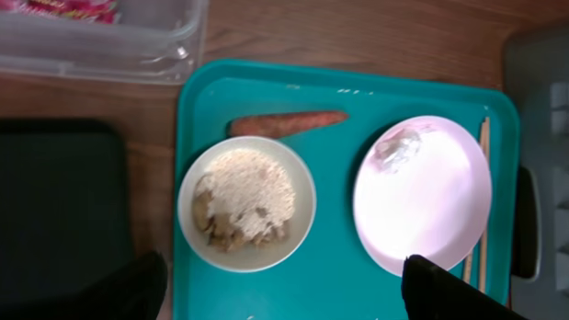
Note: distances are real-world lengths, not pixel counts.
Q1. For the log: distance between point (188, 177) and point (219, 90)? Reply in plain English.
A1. roughly 9.5 cm

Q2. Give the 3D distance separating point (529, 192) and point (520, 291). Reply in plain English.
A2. Around 13.9 cm, point to point.

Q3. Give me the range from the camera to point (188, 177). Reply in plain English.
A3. Looks like 25.3 cm.

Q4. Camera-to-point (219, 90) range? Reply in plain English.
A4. Depth: 29.4 cm.

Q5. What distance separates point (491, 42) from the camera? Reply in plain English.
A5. The camera is 38.0 cm from point (491, 42).

